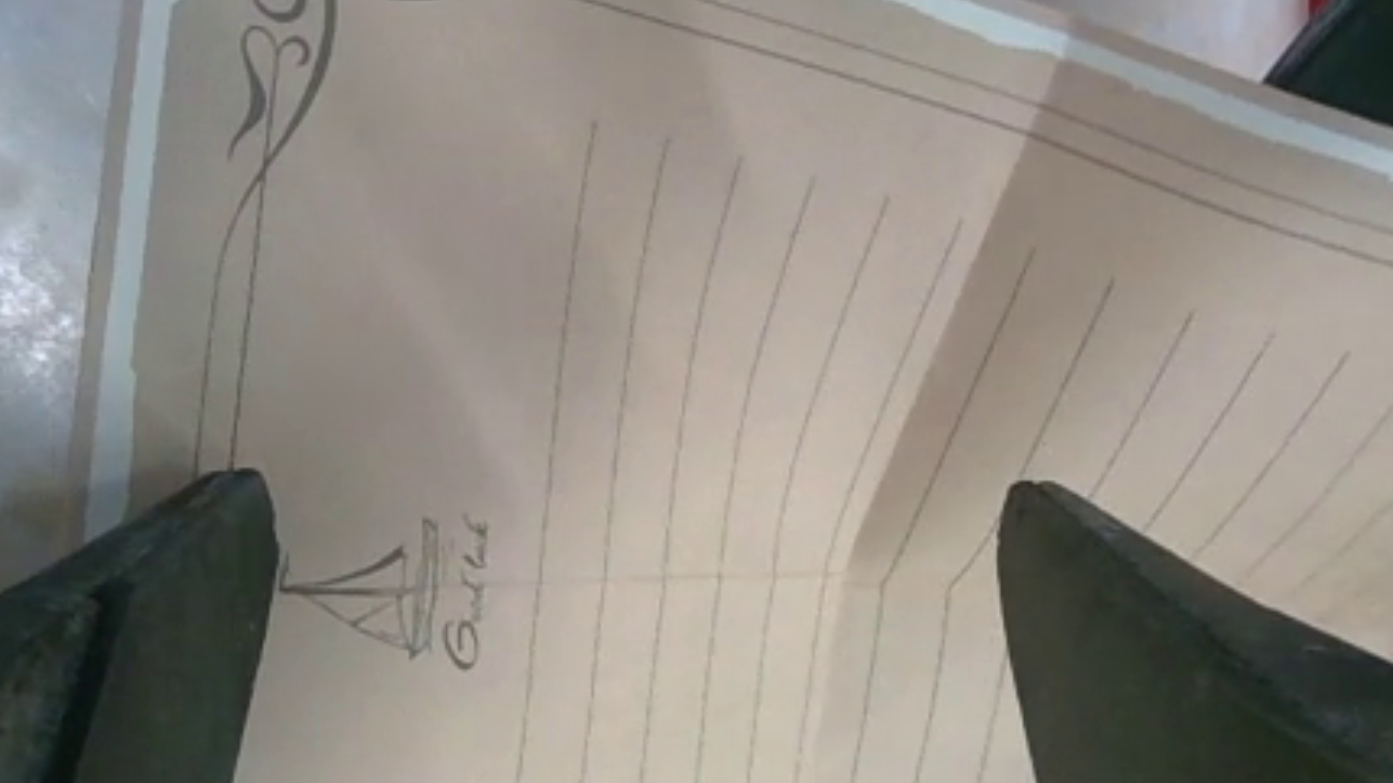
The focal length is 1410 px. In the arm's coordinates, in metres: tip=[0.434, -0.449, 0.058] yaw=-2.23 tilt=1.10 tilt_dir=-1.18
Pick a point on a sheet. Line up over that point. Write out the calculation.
Sheet: pixel (673, 242)
Where the gripper would land: (443, 498)
Gap right in the image ≈ 0.036 m
Gap up in the image ≈ 0.033 m
Image right, in the arm's axes = (cos(yaw), sin(yaw)) = (cos(-2.23), sin(-2.23)) = (-0.612, -0.790)
Image up, in the arm's axes = (-sin(yaw), cos(yaw)) = (0.790, -0.612)
Move = gap right × image right + gap up × image up = 0.036 × (-0.612, -0.790) + 0.033 × (0.790, -0.612) = (0.004, -0.049) m
Goal = tip + move = (0.434, -0.449) + (0.004, -0.049) = (0.438, -0.498) m
Distance to move = √(0.004² + (-0.049)²) = 0.049 m
Lined up before moving (within 0.02 m)? 0.049 ≥ 0.02, so no
